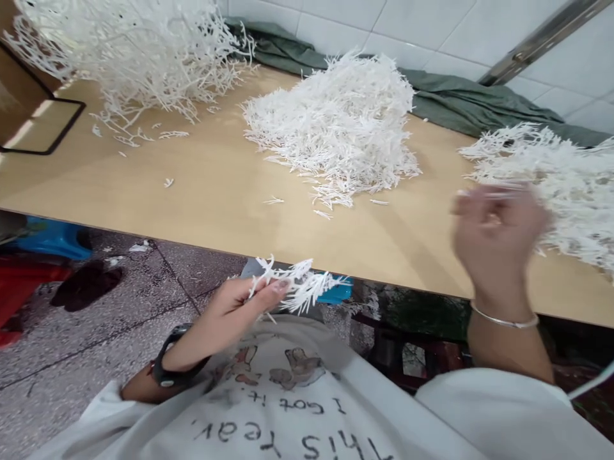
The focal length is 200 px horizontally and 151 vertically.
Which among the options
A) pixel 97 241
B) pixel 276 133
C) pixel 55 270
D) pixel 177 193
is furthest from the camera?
pixel 97 241

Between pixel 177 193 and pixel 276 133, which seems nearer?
pixel 177 193

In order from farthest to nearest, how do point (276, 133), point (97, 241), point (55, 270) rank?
point (97, 241) → point (55, 270) → point (276, 133)

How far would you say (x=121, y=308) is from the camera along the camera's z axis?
74.0cm

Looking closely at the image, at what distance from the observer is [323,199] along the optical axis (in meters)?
0.33

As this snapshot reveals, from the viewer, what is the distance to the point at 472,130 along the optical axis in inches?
22.11

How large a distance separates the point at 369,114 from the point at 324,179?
0.421ft

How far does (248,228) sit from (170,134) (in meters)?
0.24

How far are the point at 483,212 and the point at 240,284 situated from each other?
0.22 metres

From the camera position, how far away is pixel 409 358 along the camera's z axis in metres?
1.06

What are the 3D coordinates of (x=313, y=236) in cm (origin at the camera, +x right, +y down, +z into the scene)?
(0.8, 1.2, 30.1)

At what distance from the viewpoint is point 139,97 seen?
0.967 ft

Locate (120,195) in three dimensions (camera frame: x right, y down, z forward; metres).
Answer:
(-0.245, -0.059, 0.228)

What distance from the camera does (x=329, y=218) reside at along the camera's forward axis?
1.041ft

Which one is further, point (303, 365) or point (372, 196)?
point (372, 196)

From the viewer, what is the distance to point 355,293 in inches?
45.38

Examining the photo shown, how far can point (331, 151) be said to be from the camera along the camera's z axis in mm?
325

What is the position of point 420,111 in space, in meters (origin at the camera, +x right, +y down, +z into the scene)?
(0.266, -0.376, 0.533)

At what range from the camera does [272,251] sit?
10.59 inches

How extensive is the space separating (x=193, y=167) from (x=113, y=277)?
0.92 m

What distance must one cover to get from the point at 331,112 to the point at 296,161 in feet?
0.32

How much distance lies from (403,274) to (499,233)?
155 millimetres

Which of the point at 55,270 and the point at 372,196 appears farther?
the point at 55,270
